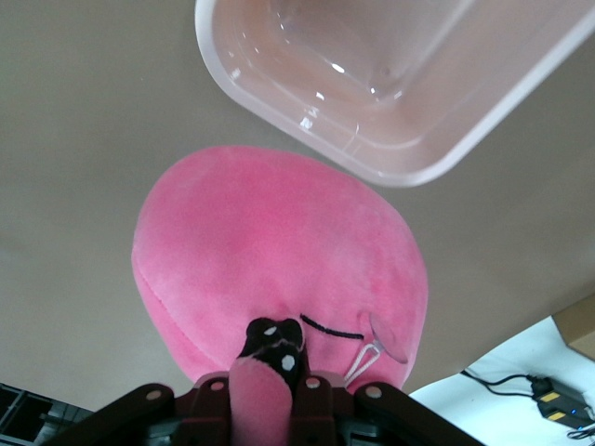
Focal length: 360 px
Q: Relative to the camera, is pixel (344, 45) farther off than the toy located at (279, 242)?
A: Yes.
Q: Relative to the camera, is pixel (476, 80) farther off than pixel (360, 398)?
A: Yes.
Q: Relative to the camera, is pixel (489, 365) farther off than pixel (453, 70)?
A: Yes.
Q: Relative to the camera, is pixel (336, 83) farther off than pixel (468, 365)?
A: No.
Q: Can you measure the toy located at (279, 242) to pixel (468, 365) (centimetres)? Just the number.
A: 67.9
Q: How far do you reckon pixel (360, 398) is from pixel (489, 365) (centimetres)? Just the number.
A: 74.3
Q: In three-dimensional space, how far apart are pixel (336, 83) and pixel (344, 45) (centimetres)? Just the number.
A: 3.9
